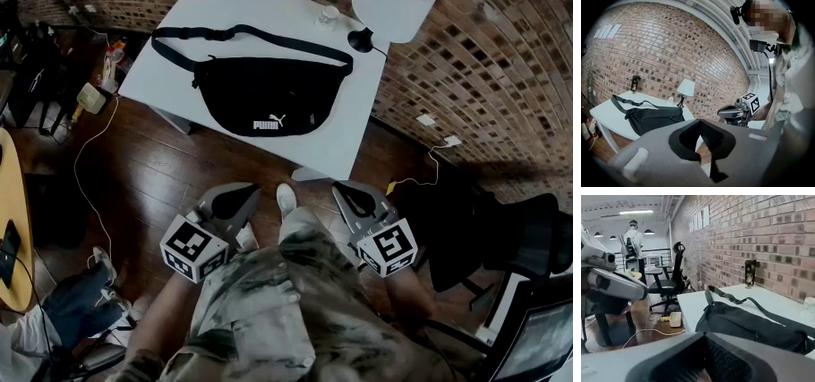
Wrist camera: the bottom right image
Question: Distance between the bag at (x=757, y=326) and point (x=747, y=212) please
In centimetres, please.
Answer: 89.3cm

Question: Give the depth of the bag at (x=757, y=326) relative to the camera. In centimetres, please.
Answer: 37.3cm

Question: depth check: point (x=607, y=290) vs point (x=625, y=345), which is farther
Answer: point (x=625, y=345)

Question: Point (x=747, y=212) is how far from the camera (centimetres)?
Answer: 83.7cm

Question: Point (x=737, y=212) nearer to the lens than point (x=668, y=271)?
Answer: yep

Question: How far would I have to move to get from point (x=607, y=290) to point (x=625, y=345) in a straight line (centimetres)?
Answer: 154.7cm

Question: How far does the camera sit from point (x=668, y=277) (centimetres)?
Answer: 230.3cm

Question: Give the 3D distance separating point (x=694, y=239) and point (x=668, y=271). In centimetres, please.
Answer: 83.2cm

